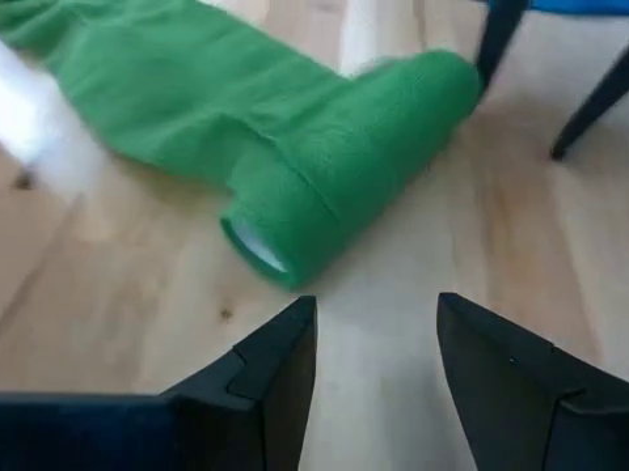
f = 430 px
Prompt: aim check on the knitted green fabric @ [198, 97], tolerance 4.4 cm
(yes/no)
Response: No.

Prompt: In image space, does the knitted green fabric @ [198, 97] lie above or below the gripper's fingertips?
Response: Above.

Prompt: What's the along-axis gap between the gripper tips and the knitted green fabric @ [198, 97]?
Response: 98 mm.

